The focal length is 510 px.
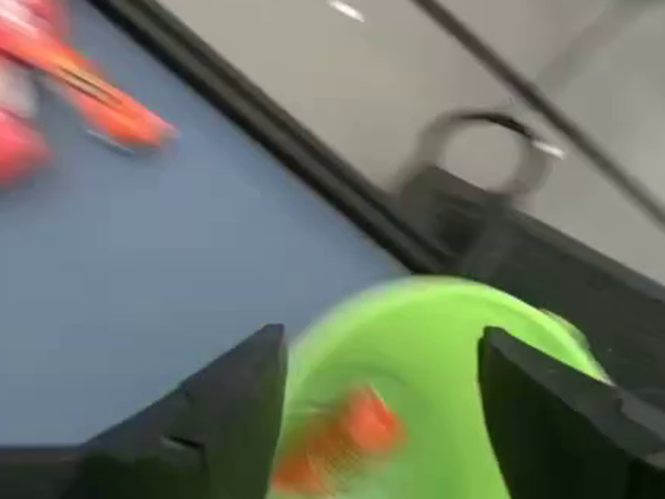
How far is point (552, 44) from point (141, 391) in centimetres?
178.9

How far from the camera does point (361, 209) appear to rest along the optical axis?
293mm

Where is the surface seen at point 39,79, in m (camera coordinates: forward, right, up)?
(0.273, -0.156, 0.091)

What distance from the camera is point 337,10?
1.425 meters

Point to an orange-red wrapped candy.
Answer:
(333,438)

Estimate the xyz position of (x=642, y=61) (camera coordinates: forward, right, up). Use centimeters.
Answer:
(177.1, 109.4, 66.1)

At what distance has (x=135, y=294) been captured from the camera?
257 millimetres

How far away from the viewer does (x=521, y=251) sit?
690mm

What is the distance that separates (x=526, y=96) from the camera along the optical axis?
1.558 metres

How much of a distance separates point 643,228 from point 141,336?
1.681 metres

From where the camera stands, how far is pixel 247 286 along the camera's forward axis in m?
0.275

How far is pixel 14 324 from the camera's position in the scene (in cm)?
23.8

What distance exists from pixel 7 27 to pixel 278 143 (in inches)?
5.86

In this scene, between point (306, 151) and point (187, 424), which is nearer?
point (187, 424)

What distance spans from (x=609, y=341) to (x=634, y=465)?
0.731 m

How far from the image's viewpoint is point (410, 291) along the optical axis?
18.1cm

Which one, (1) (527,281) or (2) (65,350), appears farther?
(1) (527,281)

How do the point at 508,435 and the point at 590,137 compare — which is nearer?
the point at 508,435
